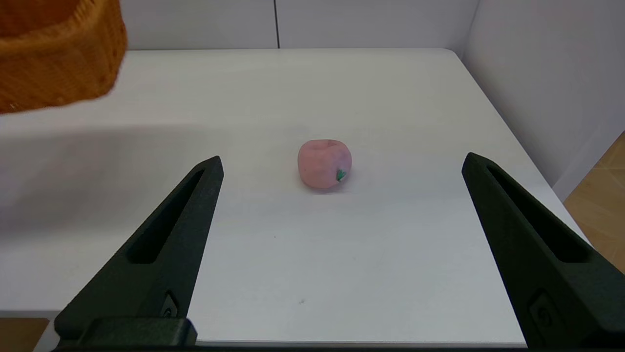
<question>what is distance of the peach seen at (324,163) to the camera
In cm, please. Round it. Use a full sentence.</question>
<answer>Judging by eye, the peach seen at (324,163) is 36 cm from the camera.</answer>
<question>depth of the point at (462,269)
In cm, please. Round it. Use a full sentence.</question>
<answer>Relative to the camera, the point at (462,269) sits at a depth of 31 cm.</answer>
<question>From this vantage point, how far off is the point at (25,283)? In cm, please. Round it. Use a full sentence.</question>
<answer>The camera is separated from the point at (25,283) by 31 cm.</answer>
